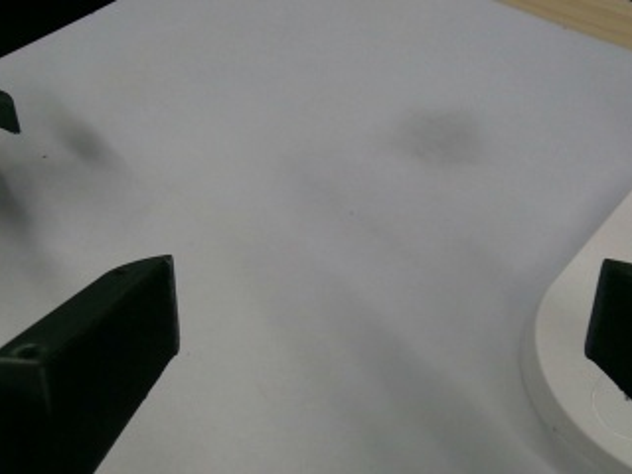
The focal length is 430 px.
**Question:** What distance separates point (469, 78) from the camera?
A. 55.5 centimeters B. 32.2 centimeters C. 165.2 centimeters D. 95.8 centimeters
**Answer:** B

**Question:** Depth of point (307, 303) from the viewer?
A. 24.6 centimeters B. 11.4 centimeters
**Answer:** A

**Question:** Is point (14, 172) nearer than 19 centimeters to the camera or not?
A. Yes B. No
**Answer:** B

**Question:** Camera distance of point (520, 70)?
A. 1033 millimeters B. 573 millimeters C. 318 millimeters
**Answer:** C

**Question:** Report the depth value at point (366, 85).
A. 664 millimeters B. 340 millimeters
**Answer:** B

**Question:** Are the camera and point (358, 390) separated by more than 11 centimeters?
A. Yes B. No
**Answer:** A

